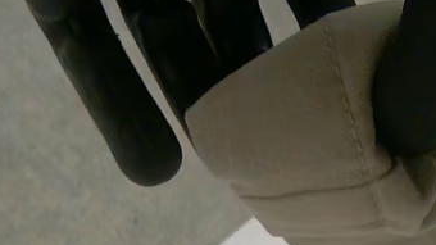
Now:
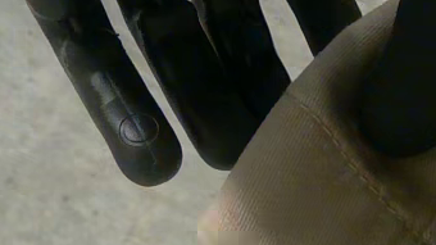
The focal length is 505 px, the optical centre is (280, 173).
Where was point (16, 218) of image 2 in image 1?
[72, 132]
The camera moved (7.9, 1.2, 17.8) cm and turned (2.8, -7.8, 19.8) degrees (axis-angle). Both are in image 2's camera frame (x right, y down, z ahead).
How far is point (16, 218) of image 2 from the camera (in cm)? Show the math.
In image 1: (72, 132)
Lens distortion: small
With the camera's turn undone = (72, 132) rotated by (-2.8, 7.8, -19.8) degrees = (150, 216)
Parallax in x = 150 − 16 = 134 px
Pixels from centre = 150 − 280 = -130 px
Depth = (focal length × move right − pixels from centre × move ahead) ÷ parallax = (505 × 7.9 − (-130) × 17.8) ÷ 134 = (3989.5 − (-2314)) ÷ 134 = 6303.5 ÷ 134 = 47.0 cm
